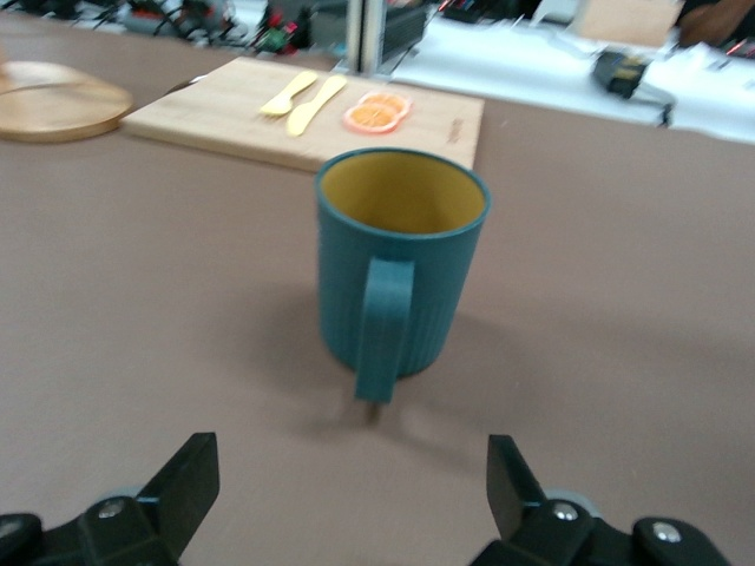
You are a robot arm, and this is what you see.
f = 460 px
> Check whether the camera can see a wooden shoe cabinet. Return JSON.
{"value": false}
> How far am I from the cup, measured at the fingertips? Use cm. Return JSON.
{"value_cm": 7.9}
